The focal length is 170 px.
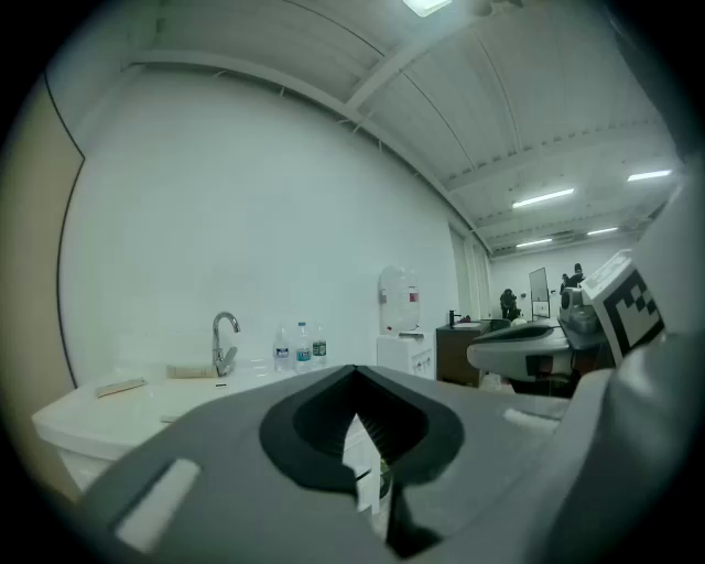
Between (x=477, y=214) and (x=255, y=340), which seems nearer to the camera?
(x=255, y=340)

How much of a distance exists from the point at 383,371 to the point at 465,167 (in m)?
2.990

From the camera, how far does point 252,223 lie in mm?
703

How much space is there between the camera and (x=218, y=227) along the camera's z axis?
60.4 cm

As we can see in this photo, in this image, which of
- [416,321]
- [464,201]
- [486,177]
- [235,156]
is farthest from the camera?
[464,201]

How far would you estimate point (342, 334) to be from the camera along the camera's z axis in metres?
0.952

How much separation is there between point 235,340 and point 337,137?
1597 mm

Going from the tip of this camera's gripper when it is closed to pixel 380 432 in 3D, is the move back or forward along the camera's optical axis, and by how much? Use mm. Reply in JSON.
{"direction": "back", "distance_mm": 35}

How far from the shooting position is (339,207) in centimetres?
104.1

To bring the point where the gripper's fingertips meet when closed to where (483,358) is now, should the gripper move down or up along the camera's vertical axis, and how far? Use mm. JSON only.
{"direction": "down", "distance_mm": 21}

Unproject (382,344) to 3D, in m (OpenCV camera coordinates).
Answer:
(0.193, 0.419, 1.069)

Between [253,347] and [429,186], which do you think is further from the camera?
[429,186]

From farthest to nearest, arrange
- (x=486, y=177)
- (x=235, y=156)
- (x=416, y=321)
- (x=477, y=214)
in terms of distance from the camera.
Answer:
1. (x=477, y=214)
2. (x=486, y=177)
3. (x=416, y=321)
4. (x=235, y=156)

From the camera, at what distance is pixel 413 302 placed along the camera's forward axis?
105.8 centimetres

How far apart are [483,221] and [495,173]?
200.4cm

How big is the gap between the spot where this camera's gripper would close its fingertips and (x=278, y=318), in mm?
736

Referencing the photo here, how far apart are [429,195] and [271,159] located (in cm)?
209.2

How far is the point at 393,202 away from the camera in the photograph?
1.456 m

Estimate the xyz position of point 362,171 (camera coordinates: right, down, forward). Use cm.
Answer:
(7.5, -93.4, 124.7)

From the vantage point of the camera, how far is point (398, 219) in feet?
4.772

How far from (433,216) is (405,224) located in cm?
82.3

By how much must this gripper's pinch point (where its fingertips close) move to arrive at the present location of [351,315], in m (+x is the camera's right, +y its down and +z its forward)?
(-0.021, 0.154, 0.901)

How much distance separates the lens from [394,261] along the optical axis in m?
1.341

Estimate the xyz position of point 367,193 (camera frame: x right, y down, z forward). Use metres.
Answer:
(0.106, -0.712, 1.236)

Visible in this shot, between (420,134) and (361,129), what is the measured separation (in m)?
0.729

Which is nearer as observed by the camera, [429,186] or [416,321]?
[416,321]

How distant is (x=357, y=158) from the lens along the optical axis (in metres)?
1.231
